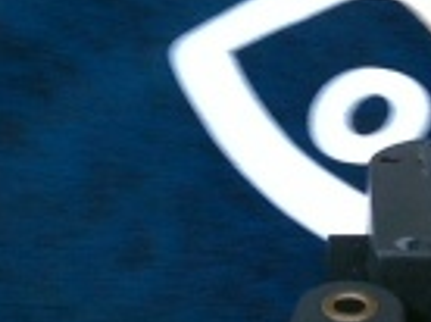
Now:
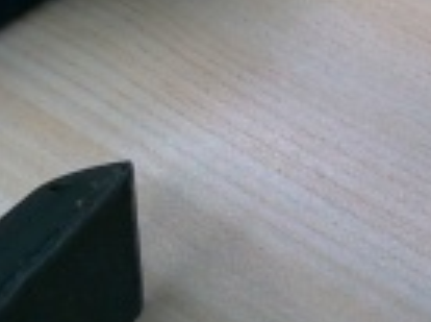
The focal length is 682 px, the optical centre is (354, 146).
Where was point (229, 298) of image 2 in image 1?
out of view
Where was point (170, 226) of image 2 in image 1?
out of view
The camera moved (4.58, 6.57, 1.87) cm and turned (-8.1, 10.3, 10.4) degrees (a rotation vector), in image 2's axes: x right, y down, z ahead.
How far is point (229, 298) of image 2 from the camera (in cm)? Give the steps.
Match in image 1: out of view, so can't triangulate
Depth ≈ 10.3 cm
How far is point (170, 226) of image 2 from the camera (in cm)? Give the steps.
Match in image 1: out of view, so can't triangulate
Depth ≈ 10.9 cm
